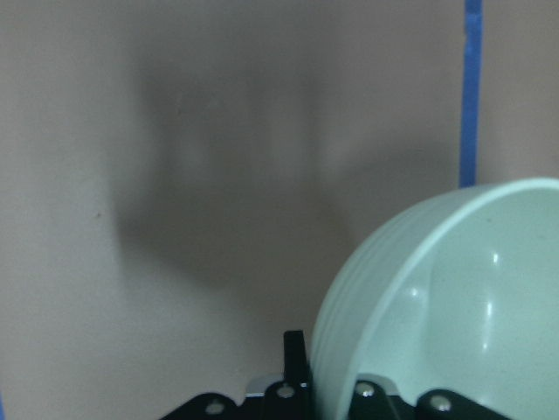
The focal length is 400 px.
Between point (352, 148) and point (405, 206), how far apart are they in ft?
0.142

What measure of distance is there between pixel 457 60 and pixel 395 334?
13.9 centimetres

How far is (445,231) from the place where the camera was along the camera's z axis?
0.358 ft

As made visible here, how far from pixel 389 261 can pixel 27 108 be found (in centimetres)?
15.4

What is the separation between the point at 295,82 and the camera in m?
0.188

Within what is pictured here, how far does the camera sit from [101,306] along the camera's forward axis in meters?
0.185

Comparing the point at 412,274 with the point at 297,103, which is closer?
the point at 412,274

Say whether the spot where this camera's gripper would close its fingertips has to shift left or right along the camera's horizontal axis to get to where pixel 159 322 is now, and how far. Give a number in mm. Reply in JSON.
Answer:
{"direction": "left", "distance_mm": 71}

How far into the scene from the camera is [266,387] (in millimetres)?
117

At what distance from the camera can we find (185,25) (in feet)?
0.569

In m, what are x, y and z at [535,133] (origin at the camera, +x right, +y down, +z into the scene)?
(0.141, -0.043, 0.224)

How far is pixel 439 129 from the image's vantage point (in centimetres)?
21.0

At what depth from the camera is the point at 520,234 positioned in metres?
0.151

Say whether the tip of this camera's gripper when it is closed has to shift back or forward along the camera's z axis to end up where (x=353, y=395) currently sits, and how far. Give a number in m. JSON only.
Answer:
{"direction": "back", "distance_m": 0.050}

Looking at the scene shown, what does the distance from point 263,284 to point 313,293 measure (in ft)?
0.088

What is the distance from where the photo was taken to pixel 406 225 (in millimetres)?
123

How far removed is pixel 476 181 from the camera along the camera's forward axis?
0.220m

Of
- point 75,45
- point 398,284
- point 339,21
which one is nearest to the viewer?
point 398,284

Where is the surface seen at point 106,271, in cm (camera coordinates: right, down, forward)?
(-7.9, 2.7, 18.3)

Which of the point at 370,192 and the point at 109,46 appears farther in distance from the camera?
the point at 370,192

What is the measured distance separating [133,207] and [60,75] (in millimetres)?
61

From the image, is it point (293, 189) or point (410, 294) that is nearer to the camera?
point (410, 294)

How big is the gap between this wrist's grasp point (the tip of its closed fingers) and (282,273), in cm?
5.1

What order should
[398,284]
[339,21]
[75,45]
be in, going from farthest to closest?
[339,21]
[75,45]
[398,284]

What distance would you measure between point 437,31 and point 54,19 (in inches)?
6.81

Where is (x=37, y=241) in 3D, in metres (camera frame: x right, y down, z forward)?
(-0.105, 0.013, 0.174)

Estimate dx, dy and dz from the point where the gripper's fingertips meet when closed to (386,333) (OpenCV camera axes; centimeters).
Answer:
(3.0, -0.7, 0.6)
